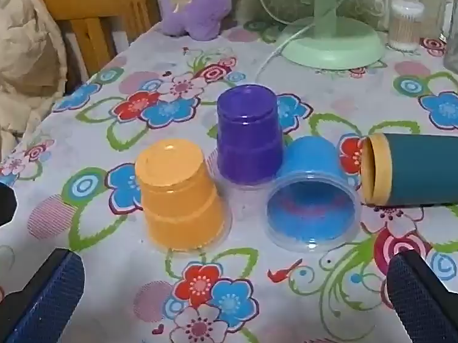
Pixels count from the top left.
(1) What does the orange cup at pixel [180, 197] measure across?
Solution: 6.0 centimeters
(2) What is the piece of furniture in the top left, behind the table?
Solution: A wooden chair
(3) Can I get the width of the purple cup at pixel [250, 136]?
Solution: 5.8 centimeters
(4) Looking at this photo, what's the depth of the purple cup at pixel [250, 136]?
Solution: 32.4 centimeters
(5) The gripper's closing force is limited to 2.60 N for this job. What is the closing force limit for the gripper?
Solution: 2.60 N
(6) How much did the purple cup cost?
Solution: Can't tell from the photo
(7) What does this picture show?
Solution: Several colourful cups stand or lie on a table with a floral cover, with a plush toy and a pale green stand behind them and black gripper tips at the edges.
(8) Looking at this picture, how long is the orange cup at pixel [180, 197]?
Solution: 9.1 centimeters
